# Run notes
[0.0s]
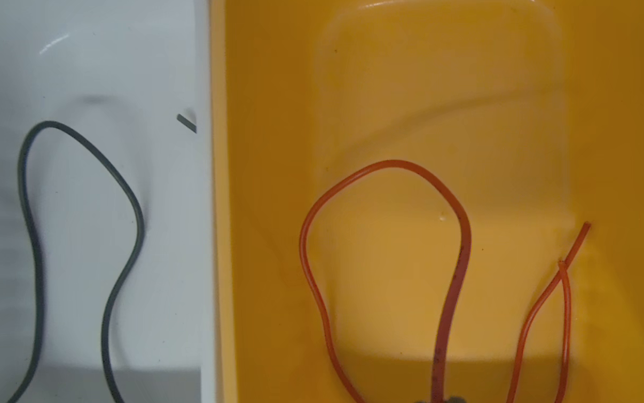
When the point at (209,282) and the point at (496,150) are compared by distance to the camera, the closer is the point at (209,282).
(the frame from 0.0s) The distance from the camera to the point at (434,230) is eighteen centimetres.
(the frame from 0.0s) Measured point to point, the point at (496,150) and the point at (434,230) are five centimetres apart.
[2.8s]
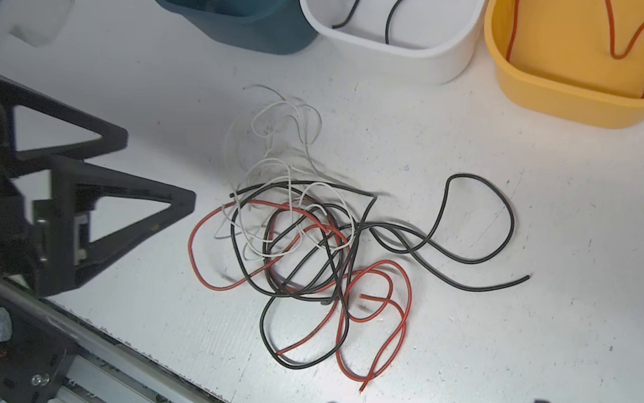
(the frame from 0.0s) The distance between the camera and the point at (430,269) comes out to seventeen centimetres.
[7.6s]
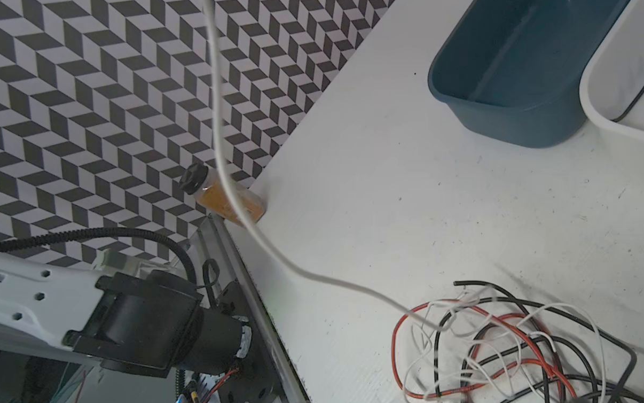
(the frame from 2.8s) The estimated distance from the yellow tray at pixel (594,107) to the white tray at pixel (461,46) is twelve centimetres.
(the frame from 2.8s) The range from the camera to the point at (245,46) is forty-two centimetres.
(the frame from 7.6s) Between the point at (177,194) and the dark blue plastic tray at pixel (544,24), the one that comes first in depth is the dark blue plastic tray at pixel (544,24).
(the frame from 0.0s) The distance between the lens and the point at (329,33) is twenty centimetres.
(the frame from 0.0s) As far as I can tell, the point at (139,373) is twenty-two centimetres from the camera.
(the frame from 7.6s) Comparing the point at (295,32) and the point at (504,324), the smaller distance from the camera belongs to the point at (504,324).
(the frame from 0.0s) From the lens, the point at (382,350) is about eighteen centimetres away.
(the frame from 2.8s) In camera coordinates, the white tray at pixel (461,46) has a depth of twenty-nine centimetres.
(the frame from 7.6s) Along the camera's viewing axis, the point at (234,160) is seventy-two centimetres out.
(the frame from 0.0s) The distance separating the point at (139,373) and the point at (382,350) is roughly thirteen centimetres.
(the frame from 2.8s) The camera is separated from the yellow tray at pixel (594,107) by twenty-three centimetres.
